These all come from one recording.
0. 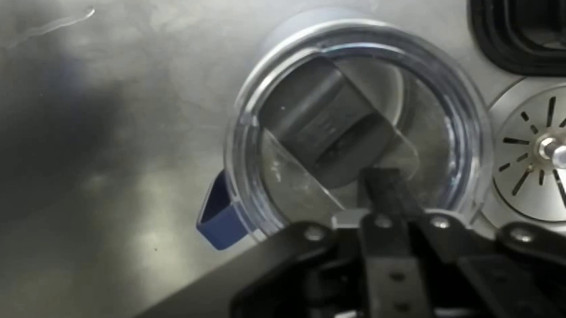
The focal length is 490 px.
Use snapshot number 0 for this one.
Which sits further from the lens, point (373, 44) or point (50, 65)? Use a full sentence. Comparing point (373, 44) and point (50, 65), the more distant object is point (50, 65).
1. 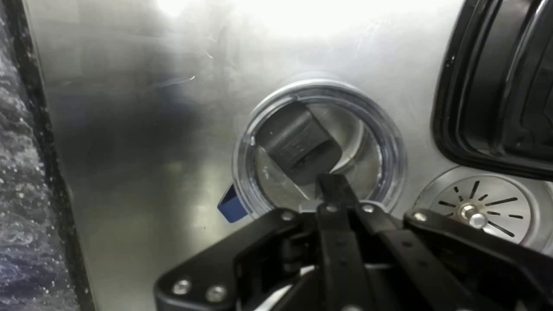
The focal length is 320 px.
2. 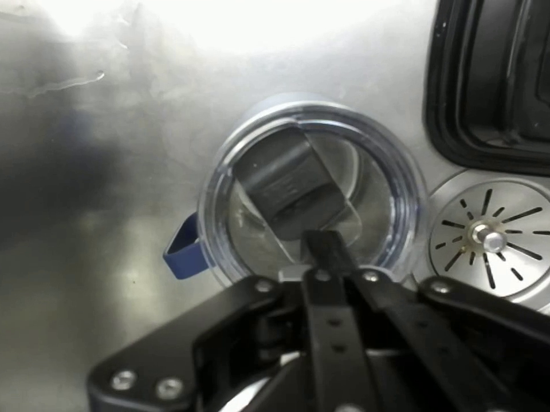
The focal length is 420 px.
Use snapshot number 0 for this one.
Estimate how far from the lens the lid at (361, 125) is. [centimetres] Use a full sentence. The depth of the lid at (361, 125) is 18.1 centimeters.
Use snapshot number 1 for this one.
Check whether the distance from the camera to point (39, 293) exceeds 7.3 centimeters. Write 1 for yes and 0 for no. 1
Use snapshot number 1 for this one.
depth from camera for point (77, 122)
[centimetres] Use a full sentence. The estimated depth of point (77, 122) from the camera is 28.4 centimeters.
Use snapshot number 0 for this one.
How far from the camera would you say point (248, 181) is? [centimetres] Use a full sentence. In camera coordinates, point (248, 181) has a depth of 18.8 centimeters.
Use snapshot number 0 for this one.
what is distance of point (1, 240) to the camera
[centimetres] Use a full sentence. Point (1, 240) is at a depth of 30.1 centimeters.
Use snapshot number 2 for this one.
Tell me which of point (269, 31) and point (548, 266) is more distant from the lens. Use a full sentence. Given point (269, 31) and point (548, 266), the farther one from the lens is point (548, 266).
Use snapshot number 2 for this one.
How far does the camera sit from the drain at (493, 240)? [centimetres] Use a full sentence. Along the camera's viewing axis, the drain at (493, 240) is 29.2 centimeters out.
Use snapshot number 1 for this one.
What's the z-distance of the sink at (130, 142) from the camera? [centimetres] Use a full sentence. Along the camera's viewing axis, the sink at (130, 142) is 29.0 centimeters out.
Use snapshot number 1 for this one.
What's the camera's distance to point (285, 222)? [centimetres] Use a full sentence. The distance between the lens and point (285, 222) is 11.6 centimeters.
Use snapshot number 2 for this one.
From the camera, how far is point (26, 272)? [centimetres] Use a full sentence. Looking through the camera, point (26, 272) is about 21.3 centimeters away.
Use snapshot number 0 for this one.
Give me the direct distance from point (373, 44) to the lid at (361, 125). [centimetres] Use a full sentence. The actual distance between point (373, 44) and the lid at (361, 125) is close to 3.0 centimeters.
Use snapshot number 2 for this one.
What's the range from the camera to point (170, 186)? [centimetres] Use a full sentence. The camera depth at point (170, 186) is 28.5 centimeters.
